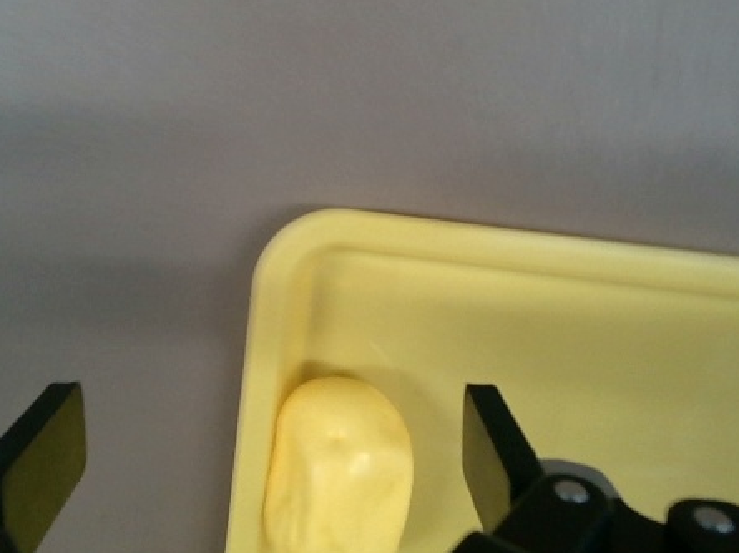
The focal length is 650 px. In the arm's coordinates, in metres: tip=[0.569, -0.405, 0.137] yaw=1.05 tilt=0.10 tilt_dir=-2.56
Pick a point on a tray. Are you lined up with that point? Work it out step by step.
Tray: pixel (678, 371)
Spot straight below the gripper: (320, 304)
Offset right in the image ≈ 0.162 m
Offset up in the image ≈ -0.031 m
Image right, in the arm's axes = (cos(yaw), sin(yaw)) = (cos(1.05), sin(1.05)) = (0.498, 0.867)
Image up, in the arm's axes = (-sin(yaw), cos(yaw)) = (-0.867, 0.498)
Move = offset right · image right + offset up · image up = 0.162 · (0.498, 0.867) + (-0.031) · (-0.867, 0.498) = (0.108, 0.125) m
Target = tip + move = (0.569, -0.405) + (0.108, 0.125) = (0.677, -0.280) m
Length of the move = √(0.108² + 0.125²) = 0.165 m
Lined up (within 0.02 m)? 0.165 ≥ 0.02, so no
